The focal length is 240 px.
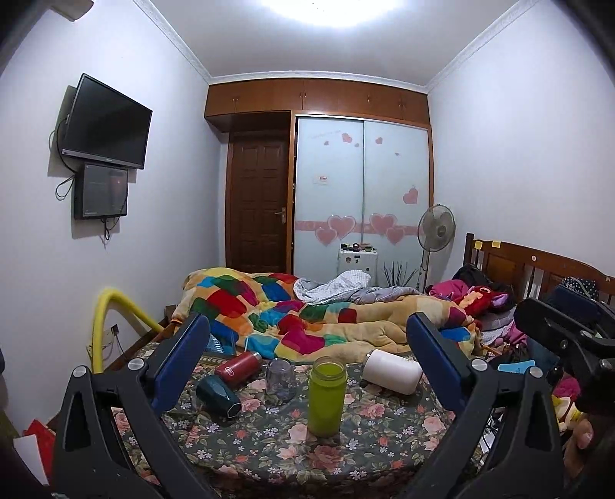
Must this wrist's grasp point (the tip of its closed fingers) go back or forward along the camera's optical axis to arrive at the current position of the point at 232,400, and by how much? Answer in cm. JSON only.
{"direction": "forward", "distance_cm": 24.9}

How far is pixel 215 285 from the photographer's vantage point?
1.031 metres

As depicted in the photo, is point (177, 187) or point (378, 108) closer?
point (177, 187)

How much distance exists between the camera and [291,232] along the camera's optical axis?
7.790 feet

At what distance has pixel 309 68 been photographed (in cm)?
201.1

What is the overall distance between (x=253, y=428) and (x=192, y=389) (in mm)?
230

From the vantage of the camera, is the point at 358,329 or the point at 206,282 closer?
the point at 358,329

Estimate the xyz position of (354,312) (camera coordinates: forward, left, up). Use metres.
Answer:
(0.997, -0.204, -0.286)

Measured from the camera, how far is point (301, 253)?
2.427 metres

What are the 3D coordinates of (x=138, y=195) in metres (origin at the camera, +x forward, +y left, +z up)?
(1.310, 1.189, 0.363)

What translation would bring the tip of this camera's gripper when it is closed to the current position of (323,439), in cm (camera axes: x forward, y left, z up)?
(20.7, -2.9, -32.9)

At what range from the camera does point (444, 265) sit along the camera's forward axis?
2.055 meters

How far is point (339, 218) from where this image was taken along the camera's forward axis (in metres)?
2.374

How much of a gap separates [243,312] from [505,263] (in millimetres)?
1549

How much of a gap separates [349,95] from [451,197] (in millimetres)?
1494

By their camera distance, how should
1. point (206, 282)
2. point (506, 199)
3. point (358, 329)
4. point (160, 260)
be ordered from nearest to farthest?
point (358, 329)
point (206, 282)
point (506, 199)
point (160, 260)

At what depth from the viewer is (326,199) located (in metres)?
2.351

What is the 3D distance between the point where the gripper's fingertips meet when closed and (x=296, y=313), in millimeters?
937

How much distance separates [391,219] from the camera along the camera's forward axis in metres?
2.349

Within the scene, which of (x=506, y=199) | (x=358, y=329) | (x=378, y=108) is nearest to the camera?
(x=358, y=329)

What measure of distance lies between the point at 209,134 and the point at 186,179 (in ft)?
2.506

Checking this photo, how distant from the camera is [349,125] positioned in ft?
7.294

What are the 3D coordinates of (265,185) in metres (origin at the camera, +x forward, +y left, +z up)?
(2.905, 0.550, 0.782)

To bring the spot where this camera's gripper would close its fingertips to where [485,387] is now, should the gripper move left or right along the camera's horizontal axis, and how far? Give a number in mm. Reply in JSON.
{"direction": "right", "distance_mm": 61}

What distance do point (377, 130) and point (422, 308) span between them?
2033 millimetres

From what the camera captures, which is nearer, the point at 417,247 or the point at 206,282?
the point at 206,282

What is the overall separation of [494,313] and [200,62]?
317.7 cm
